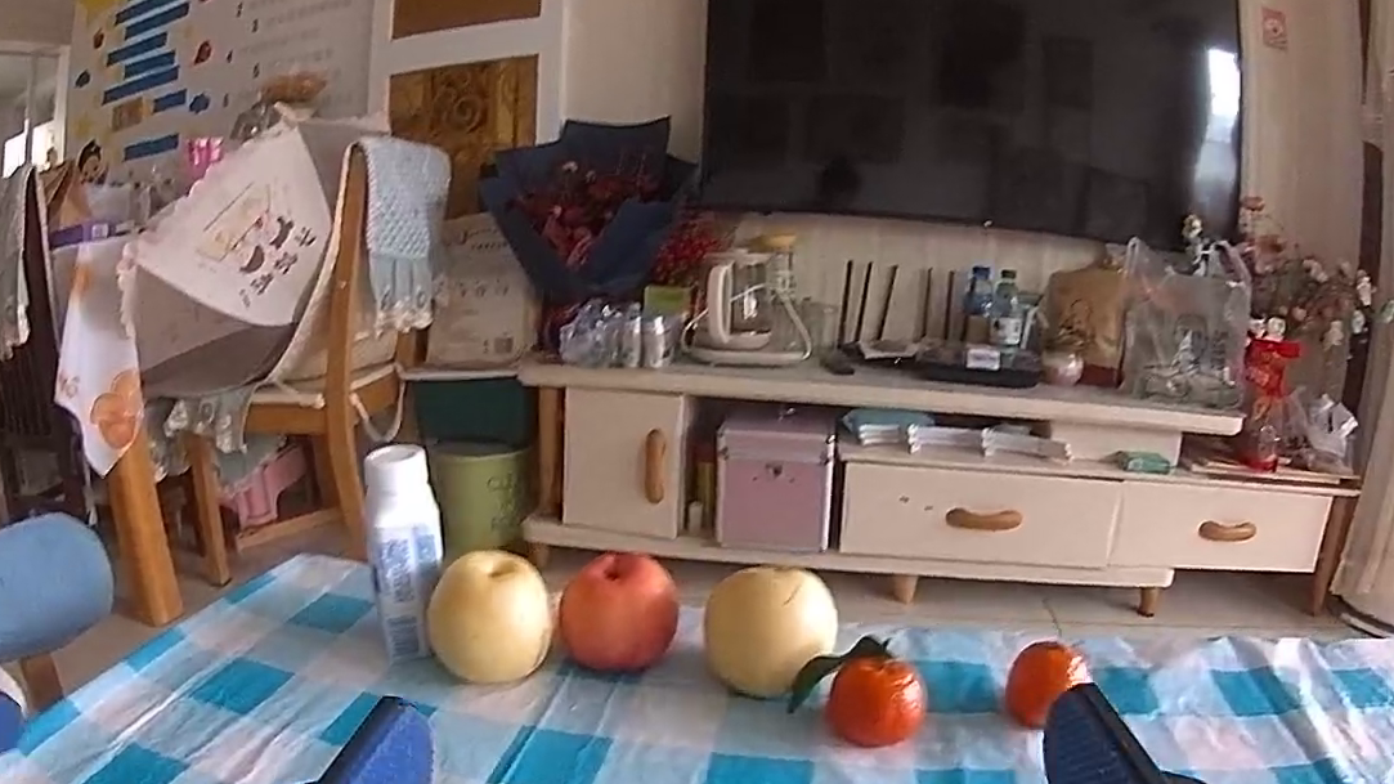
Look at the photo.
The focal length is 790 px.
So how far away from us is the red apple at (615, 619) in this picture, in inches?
18.6
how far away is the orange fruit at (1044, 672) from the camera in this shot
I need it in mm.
430
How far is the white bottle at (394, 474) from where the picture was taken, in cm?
45.8
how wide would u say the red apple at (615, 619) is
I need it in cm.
7.5
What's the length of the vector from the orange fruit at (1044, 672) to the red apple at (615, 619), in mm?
260
